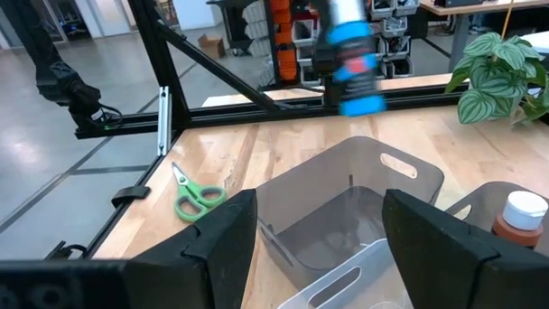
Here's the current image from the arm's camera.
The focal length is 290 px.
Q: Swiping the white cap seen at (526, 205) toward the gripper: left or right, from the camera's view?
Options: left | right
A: left
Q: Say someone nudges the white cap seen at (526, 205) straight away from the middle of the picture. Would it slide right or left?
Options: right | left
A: right
